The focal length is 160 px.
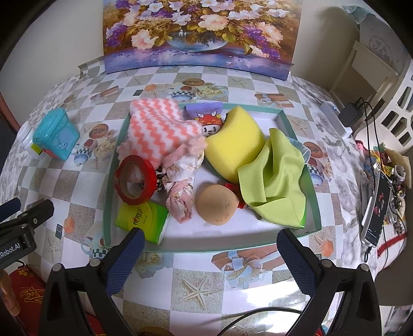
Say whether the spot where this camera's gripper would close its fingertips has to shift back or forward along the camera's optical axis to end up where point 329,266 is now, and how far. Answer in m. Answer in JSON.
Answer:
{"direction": "back", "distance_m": 0.073}

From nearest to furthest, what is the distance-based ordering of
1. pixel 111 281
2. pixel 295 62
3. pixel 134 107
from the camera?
pixel 111 281 → pixel 134 107 → pixel 295 62

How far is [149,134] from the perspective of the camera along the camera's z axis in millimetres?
179

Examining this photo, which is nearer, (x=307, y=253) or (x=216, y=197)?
(x=307, y=253)

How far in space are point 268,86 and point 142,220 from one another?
41.8 centimetres

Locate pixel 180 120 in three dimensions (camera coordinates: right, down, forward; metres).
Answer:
(-0.046, -0.099, 0.238)

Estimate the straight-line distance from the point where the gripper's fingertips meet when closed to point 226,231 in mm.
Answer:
78

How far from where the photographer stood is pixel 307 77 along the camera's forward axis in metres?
0.409

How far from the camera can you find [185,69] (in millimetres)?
356

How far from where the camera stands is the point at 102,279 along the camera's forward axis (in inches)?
2.10

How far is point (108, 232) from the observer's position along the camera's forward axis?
16.7 centimetres

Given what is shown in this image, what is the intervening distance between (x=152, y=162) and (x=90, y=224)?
144 mm

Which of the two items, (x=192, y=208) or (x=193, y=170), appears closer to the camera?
(x=193, y=170)

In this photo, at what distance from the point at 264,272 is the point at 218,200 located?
0.389 feet

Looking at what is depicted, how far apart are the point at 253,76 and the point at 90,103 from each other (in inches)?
17.76

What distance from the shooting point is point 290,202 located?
0.181m

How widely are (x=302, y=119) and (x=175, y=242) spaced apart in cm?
36.6

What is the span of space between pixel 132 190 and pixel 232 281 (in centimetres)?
17.9

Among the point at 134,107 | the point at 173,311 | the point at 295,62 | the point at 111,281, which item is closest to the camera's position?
the point at 111,281

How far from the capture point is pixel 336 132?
1.018 feet

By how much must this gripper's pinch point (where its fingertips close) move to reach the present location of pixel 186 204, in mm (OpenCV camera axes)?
(-28, -10, 53)

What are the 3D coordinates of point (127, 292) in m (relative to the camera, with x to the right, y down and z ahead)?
(-0.110, 0.148, 0.155)

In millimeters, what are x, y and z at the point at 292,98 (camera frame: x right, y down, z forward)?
(221, -220, 335)

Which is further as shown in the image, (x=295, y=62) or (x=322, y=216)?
(x=295, y=62)

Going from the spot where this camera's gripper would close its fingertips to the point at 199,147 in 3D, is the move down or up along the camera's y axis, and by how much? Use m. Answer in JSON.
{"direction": "up", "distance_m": 0.072}

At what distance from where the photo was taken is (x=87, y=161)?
0.230 m

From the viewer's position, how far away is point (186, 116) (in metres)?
0.266
